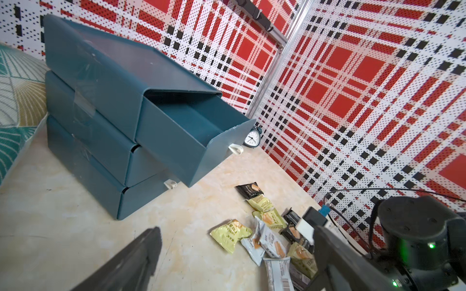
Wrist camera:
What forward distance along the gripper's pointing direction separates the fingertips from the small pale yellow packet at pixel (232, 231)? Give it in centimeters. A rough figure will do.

roughly 16 centimeters

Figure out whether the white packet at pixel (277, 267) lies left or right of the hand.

right

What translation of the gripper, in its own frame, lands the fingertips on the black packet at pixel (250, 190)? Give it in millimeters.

right: 43 millimeters; down: 245 millimeters; forward: 310 millimeters

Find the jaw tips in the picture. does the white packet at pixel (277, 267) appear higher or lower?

lower

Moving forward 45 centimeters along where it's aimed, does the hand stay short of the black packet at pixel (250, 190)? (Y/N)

N

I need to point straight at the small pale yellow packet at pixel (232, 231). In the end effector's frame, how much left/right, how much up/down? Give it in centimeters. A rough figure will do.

left: 1 centimeter, down: 21 centimeters

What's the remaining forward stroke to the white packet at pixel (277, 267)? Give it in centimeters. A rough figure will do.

roughly 12 centimeters

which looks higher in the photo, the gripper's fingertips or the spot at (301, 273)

the gripper's fingertips

